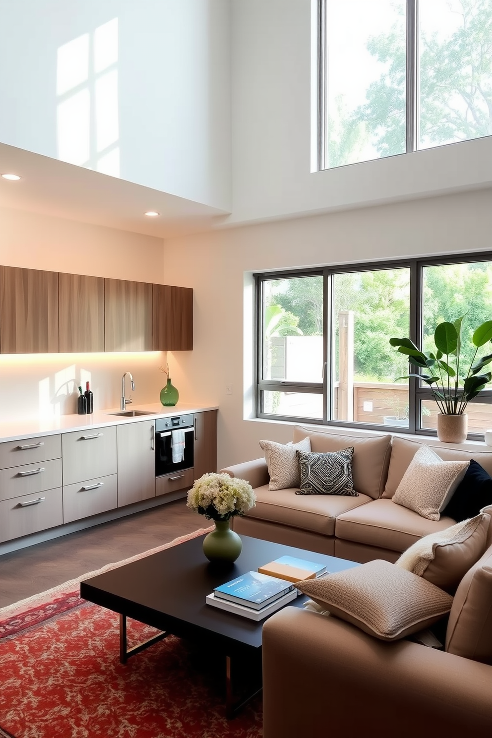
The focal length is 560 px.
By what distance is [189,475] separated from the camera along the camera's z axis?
5410 mm

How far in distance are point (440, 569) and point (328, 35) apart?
15.3ft

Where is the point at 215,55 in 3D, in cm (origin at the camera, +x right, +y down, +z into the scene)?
(-27, -282, 507)

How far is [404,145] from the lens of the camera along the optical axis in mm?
4453

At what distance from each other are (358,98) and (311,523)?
350 centimetres

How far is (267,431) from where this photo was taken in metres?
5.36

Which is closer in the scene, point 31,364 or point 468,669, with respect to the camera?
point 468,669

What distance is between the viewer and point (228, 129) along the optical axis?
5254 millimetres

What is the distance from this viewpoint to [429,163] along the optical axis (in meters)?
4.16

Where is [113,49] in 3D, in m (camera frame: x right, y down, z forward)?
(-0.95, -2.29, 4.04)

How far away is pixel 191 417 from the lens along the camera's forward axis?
542cm

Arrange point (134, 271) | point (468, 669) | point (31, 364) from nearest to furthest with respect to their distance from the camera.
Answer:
point (468, 669) → point (31, 364) → point (134, 271)

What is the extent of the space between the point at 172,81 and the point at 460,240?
2.62 meters

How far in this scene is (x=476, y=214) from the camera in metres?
4.10

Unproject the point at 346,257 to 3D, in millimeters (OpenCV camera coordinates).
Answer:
(861, -954, 4801)

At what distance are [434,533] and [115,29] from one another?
3.99 m

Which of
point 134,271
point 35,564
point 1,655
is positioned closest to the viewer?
point 1,655

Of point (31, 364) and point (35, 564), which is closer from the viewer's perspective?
point (35, 564)

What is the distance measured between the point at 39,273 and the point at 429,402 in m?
3.28

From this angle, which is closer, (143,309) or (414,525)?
(414,525)

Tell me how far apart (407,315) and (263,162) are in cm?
189

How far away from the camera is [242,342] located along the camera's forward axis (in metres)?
5.54

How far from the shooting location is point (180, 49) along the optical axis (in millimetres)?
4637
